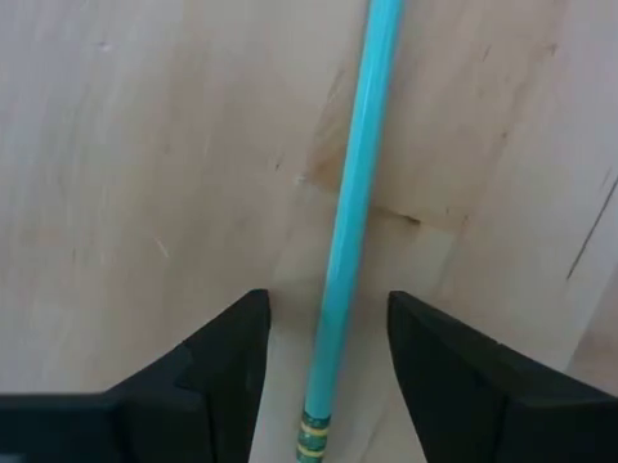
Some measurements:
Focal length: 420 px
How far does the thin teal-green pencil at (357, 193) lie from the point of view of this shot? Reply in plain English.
The camera is separated from the thin teal-green pencil at (357, 193) by 3.7 in.

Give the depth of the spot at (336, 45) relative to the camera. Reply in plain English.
The spot at (336, 45) appears at a camera distance of 3.5 in.

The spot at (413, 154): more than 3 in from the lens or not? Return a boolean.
True

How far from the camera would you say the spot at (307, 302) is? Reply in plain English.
The estimated depth of the spot at (307, 302) from the camera is 3.9 in.

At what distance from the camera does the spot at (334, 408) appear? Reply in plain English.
In this image, the depth of the spot at (334, 408) is roughly 4.2 in.

